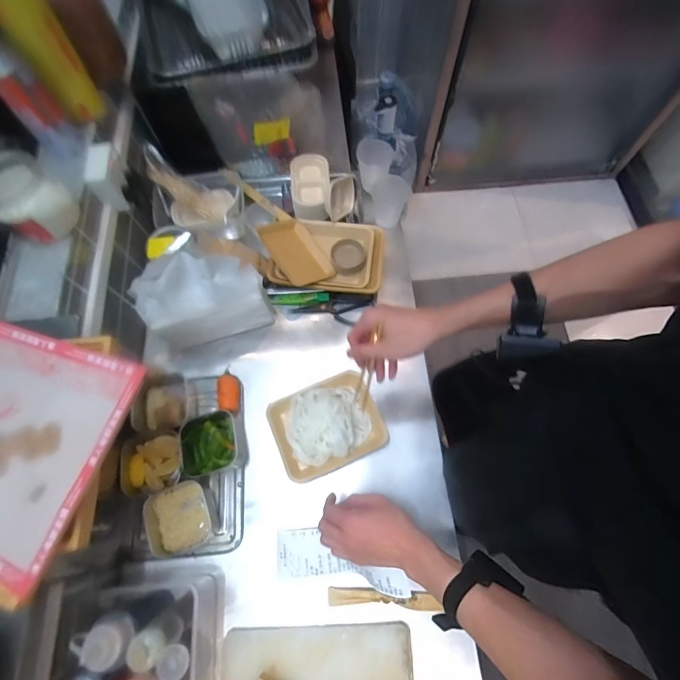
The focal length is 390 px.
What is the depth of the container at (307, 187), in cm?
93.8
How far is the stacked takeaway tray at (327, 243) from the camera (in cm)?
86.6
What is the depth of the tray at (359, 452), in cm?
74.8
